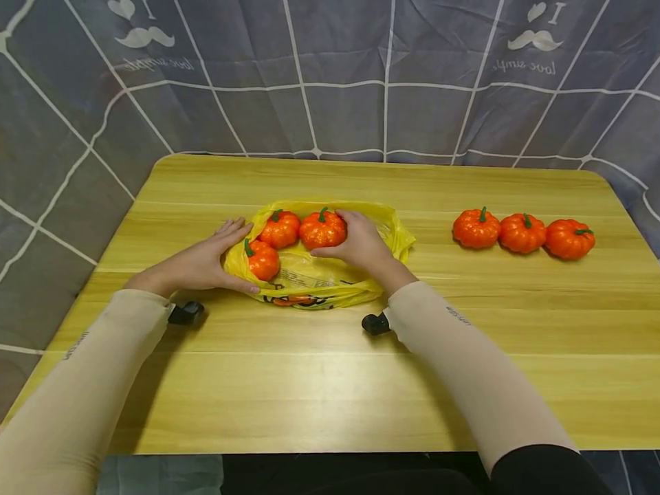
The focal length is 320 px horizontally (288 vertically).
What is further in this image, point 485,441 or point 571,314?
point 571,314

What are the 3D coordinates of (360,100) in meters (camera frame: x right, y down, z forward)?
(0.058, -0.306, 0.603)

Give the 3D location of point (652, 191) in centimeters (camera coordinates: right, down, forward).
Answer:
(63.8, -12.4, 56.9)

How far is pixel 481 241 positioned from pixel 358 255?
23.7 cm

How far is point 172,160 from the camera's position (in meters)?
0.745

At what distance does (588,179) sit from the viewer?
666 millimetres

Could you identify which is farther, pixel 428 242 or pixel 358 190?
pixel 358 190

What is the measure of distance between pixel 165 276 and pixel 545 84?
0.687m

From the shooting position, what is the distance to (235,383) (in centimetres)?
46.3

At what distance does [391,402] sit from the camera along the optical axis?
0.438 meters

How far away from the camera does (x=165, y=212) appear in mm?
651

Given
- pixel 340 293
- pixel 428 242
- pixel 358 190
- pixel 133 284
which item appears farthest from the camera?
pixel 358 190

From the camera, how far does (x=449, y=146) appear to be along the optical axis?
66.1 cm

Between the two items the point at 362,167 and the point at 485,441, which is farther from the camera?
the point at 362,167

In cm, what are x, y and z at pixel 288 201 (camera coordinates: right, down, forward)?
(-6.6, -8.4, 55.0)

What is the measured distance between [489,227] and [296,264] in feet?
1.132

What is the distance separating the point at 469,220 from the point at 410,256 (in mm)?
127

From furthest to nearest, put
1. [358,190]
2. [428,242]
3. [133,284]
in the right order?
[358,190]
[428,242]
[133,284]

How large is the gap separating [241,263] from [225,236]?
0.061 meters

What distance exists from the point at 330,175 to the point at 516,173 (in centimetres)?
41.8

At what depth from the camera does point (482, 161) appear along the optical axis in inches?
27.38

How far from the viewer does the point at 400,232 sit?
0.547 meters

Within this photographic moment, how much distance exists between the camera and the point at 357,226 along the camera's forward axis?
0.496 meters
